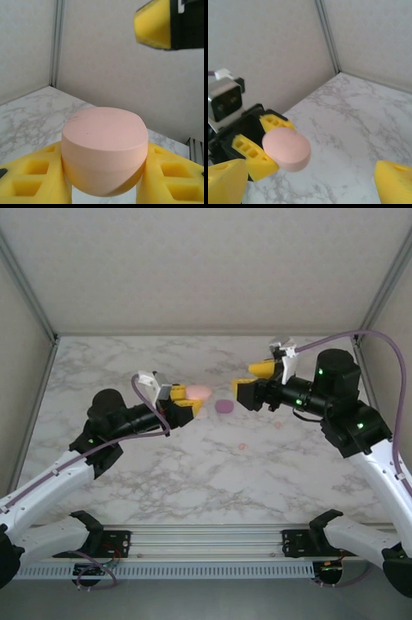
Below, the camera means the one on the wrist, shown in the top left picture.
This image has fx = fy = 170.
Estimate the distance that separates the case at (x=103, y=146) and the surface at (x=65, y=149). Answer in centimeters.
1.6 centimetres
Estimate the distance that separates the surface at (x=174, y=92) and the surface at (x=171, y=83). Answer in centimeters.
3.8 centimetres
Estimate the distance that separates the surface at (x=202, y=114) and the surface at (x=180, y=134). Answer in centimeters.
12.9 centimetres
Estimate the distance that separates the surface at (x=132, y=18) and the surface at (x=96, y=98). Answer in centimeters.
40.1 centimetres
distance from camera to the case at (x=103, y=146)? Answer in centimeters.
5.8 centimetres
